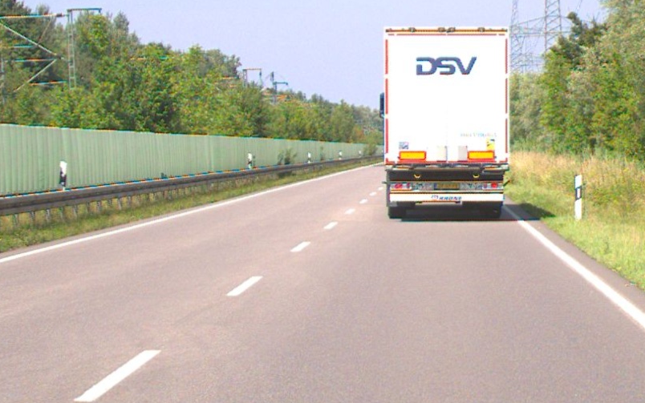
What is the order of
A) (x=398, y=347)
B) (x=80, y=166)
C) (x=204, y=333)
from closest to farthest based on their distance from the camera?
(x=398, y=347) < (x=204, y=333) < (x=80, y=166)

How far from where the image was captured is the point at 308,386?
1701 centimetres

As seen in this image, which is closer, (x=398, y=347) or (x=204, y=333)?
(x=398, y=347)

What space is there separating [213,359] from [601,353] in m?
2.74

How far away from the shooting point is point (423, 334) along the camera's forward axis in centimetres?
2158

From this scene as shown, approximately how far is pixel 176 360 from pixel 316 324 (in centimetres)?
367

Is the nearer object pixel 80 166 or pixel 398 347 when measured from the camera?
pixel 398 347

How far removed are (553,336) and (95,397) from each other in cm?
595

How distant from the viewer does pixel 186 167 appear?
2891 inches

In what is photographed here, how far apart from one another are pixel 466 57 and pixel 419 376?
3767 centimetres

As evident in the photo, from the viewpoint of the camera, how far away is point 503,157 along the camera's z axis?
55151 millimetres

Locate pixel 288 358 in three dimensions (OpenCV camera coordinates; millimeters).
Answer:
(-235, 1090, 19192)

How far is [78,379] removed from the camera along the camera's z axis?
17689 millimetres

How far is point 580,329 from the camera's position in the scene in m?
21.8

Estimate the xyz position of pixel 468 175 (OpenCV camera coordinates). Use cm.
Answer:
(294, -53, 5541)

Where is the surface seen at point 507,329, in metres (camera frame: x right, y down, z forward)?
(1.47, 1.01, 21.86)

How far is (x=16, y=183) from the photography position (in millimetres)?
45735

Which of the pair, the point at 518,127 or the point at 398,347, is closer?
the point at 398,347

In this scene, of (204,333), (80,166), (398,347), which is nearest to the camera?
(398,347)

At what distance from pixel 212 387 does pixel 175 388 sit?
0.77 feet

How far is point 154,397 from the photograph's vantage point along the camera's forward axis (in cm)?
1634

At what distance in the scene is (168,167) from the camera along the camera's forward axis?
228 feet

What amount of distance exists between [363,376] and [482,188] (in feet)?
124
